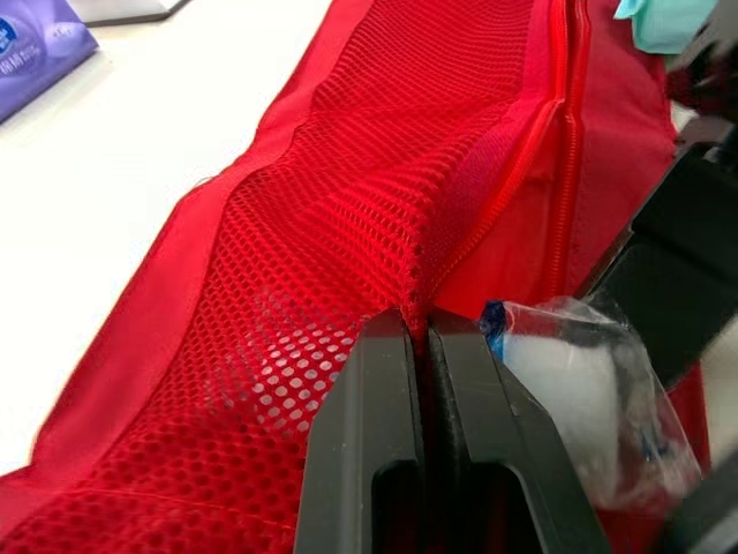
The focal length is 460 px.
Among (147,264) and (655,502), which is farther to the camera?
(147,264)

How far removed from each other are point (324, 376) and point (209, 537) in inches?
1.56

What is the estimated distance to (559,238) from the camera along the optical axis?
136mm

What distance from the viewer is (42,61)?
399mm

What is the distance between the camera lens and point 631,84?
186mm

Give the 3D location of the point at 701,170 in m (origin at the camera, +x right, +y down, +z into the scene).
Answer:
(0.074, -0.024, 0.101)

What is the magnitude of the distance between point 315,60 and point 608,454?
24.7cm

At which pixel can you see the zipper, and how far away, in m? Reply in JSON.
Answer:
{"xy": [570, 141], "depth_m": 0.153}

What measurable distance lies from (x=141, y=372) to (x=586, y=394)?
0.12 m

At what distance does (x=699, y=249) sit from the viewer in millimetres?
101

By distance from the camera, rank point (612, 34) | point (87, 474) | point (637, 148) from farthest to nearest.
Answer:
point (612, 34), point (637, 148), point (87, 474)

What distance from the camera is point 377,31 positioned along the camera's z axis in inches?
9.18

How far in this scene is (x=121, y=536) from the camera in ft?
0.31

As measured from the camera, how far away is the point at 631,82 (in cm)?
18.7

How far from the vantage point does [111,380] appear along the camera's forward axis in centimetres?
14.3

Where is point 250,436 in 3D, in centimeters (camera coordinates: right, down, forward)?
(-2.8, 3.6, 10.2)

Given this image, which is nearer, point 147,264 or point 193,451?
point 193,451

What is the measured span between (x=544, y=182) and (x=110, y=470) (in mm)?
146
